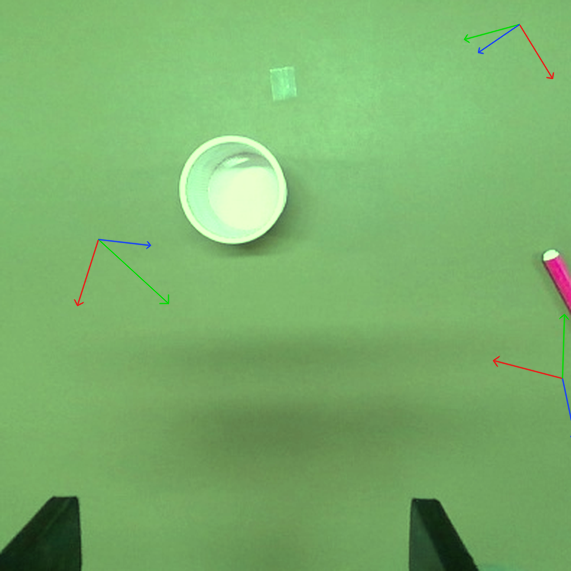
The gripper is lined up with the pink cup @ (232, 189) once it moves 4.1 centimetres to the left and 13.7 centimetres up.
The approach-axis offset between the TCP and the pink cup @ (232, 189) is 41.5 centimetres.
